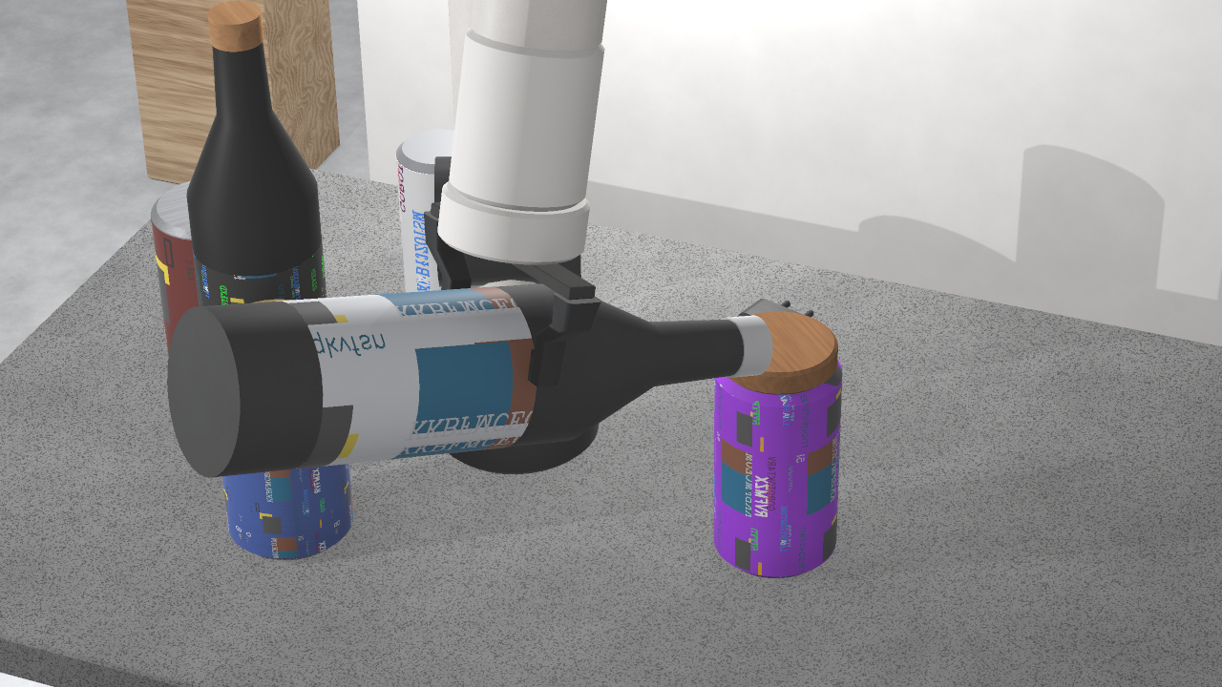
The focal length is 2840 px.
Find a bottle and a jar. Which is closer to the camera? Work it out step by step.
Bottle: at (418, 375), depth ≈ 127.0 cm
Jar: at (780, 453), depth ≈ 158.5 cm
Comparison: 127.0 < 158.5
Closer: bottle
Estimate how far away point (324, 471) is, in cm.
163.3
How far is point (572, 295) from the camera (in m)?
1.26
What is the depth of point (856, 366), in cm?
182.3
